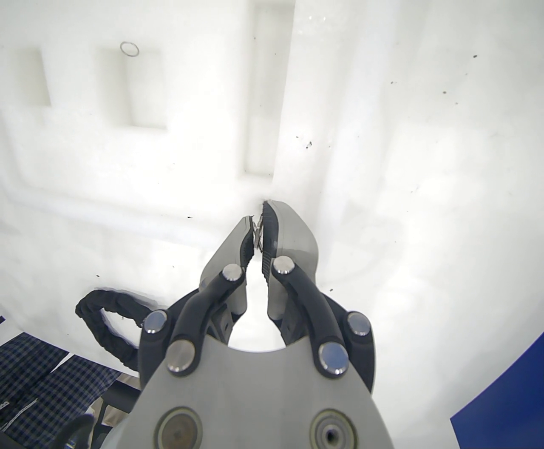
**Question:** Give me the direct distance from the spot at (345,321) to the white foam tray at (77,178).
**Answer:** The estimated distance from the white foam tray at (77,178) to the spot at (345,321) is 23.2 cm.

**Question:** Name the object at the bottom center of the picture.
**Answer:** A robotic gripper.

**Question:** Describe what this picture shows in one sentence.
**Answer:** A grey and black two-fingered gripper reaches over a white molded surface with recesses and a few dark specks, with a black loop and some checked fabric at the lower left.

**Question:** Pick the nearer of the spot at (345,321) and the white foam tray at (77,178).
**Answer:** Between the spot at (345,321) and the white foam tray at (77,178), the one closer to the camera is the spot at (345,321).

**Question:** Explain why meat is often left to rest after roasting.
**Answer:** Resting helps the meat hold on to its juices when it is cut.

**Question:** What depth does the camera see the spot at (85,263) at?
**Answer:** The spot at (85,263) is at a depth of 26.3 cm.

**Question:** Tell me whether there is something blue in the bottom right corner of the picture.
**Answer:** Yes, there is.

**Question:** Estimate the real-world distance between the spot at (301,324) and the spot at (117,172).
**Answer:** The distance of the spot at (301,324) from the spot at (117,172) is about 18.0 cm.

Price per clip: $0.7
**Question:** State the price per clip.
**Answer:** $0.7

